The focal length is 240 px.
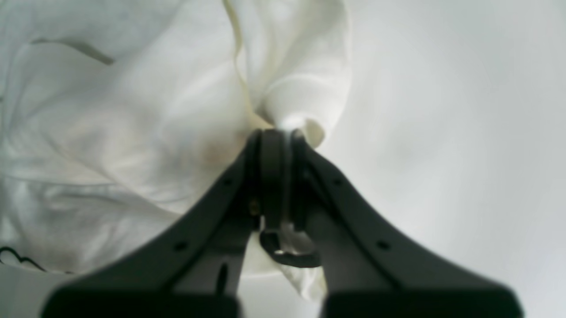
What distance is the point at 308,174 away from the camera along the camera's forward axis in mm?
93

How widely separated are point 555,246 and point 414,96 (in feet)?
0.601

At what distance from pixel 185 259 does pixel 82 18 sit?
0.628ft

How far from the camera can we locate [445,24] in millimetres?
185

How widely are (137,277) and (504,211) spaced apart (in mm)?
260

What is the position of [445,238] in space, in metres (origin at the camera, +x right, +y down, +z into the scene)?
(0.133, 0.065, 0.197)

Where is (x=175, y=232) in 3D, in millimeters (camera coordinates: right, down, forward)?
(-28, 19, 64)

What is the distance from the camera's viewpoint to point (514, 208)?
0.653 feet

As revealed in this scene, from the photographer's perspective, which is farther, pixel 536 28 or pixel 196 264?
pixel 536 28

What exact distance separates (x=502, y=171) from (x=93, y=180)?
0.972 feet

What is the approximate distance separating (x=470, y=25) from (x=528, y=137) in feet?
0.339

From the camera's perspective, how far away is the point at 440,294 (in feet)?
0.128

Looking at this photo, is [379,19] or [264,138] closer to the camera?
[264,138]

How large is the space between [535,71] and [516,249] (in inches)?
5.82

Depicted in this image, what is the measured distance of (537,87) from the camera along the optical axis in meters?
0.194

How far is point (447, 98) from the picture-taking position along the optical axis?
18.8 cm

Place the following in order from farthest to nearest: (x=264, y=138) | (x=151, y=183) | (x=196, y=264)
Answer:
(x=151, y=183)
(x=264, y=138)
(x=196, y=264)

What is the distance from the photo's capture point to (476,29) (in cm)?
18.7

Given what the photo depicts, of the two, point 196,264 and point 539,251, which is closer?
point 196,264

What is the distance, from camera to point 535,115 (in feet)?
0.641

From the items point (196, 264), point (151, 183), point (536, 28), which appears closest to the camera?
point (196, 264)

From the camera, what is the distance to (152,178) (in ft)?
0.461

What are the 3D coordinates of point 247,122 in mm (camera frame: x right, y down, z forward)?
(-22, -22, 146)
